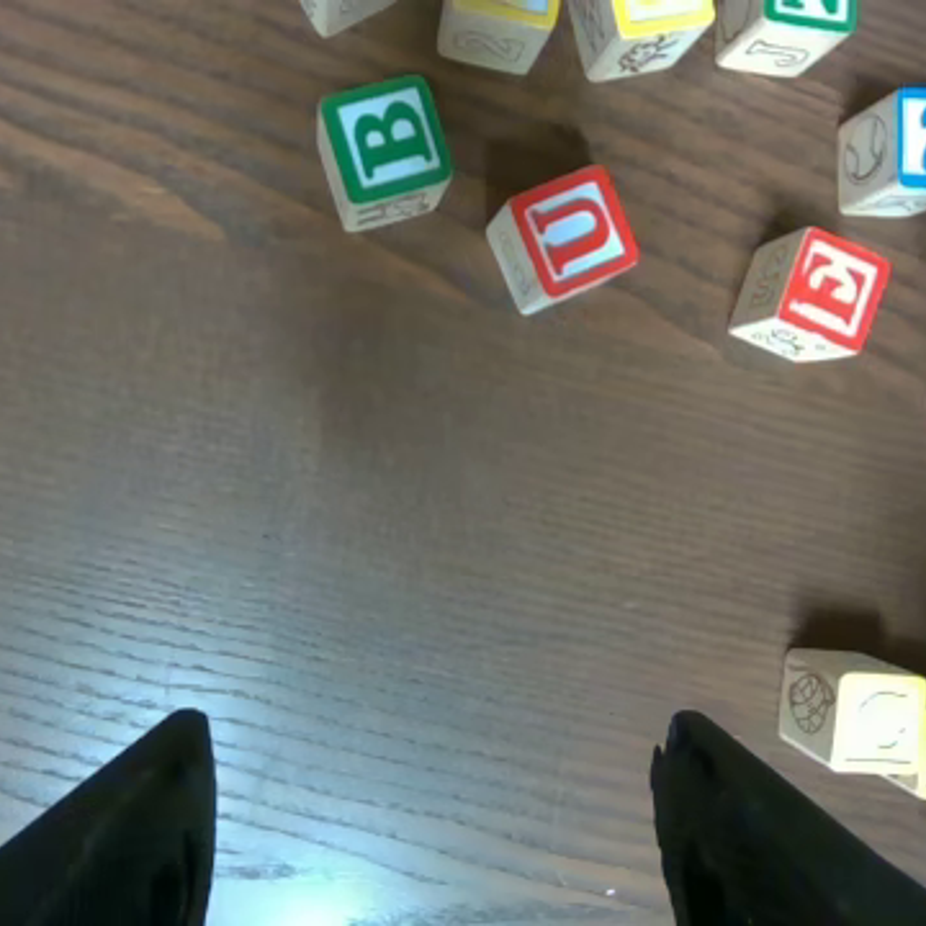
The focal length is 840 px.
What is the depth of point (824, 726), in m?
0.25
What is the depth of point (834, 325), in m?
0.24
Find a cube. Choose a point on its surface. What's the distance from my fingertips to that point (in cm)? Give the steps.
Where the fingertips would meet: at (421, 759), depth ≈ 9.5 cm
Cube: at (816, 281), depth ≈ 24.4 cm
Forward = object depth - fingertip depth = 24.4 - 9.5 = 14.9 cm
Right of the fingertips ≈ 11.4 cm
Down from the fingertips ≈ -8.7 cm
Straight-line distance = √(forward² + right² + down²) = √(14.9² + 11.4² + (-8.7)²) = 20.7 cm
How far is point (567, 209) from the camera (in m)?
0.23
